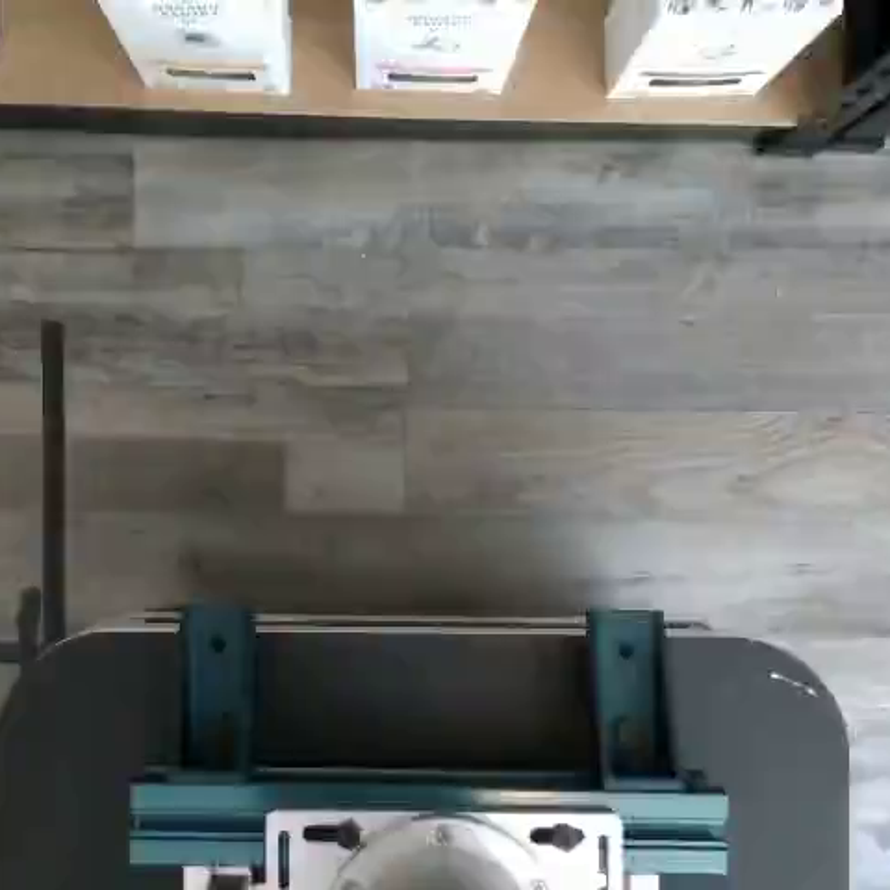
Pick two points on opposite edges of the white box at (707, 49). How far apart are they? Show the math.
Actual size ≈ 14.6 cm
Edge pixels: (605, 49), (803, 49)
Size in pixels = 803 - 605 = 198 px
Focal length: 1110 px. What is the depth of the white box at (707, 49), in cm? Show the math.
Distance from the camera = focal length · actual size / size in pixels = 1110 · 14.6 / 198 = 81.8 cm
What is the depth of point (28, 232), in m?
1.00
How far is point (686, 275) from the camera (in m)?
0.99
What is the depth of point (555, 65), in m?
0.93
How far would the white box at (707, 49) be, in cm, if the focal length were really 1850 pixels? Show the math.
Distance from the camera = focal length · actual size / size in pixels = 1850 · 14.6 / 198 = 136.4 cm
